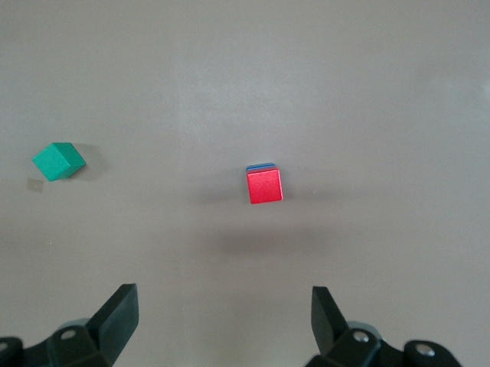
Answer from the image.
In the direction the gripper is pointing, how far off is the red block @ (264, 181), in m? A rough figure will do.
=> Estimated 0.30 m.
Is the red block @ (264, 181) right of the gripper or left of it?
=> I'm going with right.
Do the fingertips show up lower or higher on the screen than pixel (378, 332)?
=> The fingertips are higher in the picture.
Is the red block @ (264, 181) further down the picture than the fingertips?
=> No.
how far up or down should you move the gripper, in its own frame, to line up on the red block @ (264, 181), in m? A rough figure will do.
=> Shift 0.03 m up.
